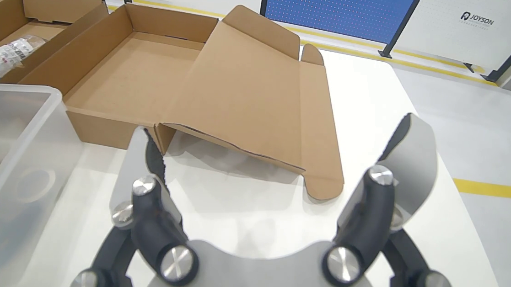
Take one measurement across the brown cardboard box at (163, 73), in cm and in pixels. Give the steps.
True size ≈ 47.9 cm
Edge pixels: (62, 48), (332, 115)
Apparent size = √((332 - 62)² + (115 - 48)²) = 278 px
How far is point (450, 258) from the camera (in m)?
0.267
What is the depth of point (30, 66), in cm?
31.7
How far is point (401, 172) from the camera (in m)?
0.084
